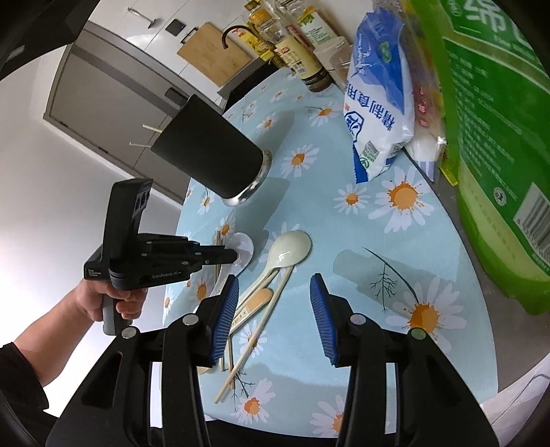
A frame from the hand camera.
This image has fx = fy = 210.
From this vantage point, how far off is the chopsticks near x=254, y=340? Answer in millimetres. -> The camera is 196 mm from the chopsticks near x=254, y=340.
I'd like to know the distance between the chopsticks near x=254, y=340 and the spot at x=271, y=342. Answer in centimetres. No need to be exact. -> Just about 2 cm.
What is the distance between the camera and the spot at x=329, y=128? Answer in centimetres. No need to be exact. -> Close to 27 cm.
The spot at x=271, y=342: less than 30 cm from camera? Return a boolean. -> true
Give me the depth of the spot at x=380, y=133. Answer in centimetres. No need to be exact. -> That's 17 cm.
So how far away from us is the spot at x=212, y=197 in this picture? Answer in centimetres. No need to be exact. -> Looks like 42 cm.
